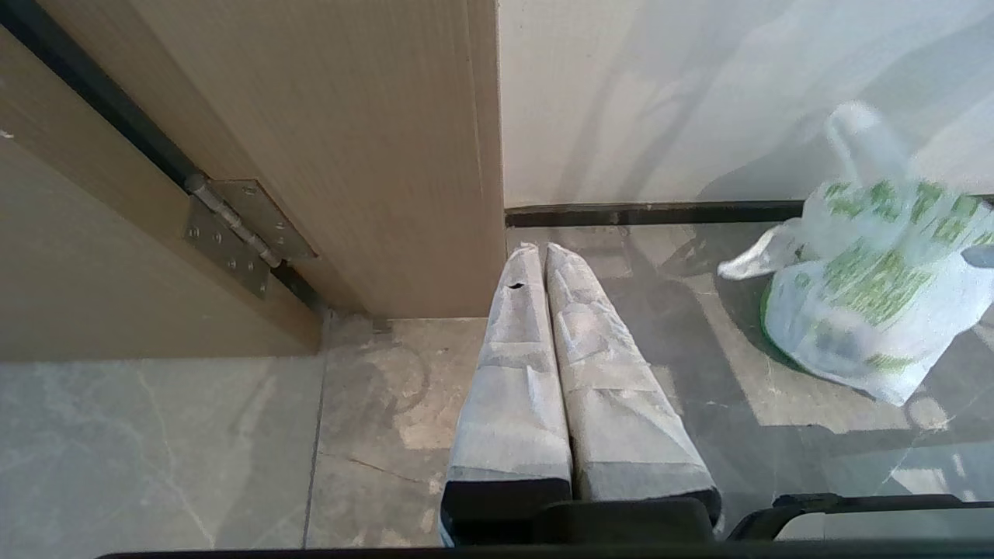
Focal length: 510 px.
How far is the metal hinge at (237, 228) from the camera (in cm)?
45.7
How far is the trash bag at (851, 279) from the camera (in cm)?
58.7
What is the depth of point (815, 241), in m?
0.65
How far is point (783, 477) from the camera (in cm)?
64.7
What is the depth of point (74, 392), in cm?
70.6
